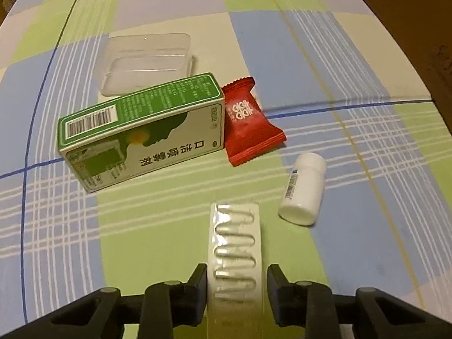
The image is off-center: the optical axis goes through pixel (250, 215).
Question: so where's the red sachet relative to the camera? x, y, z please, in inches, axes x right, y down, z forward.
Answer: (0.2, -2.3, 8.6)

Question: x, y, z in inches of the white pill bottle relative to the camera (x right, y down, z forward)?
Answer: (1.7, -0.3, 7.5)

